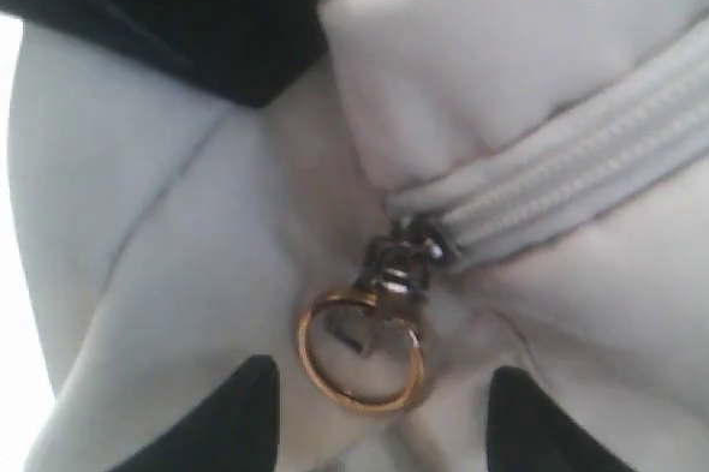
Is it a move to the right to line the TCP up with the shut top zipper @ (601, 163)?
yes
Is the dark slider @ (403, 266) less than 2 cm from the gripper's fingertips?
no
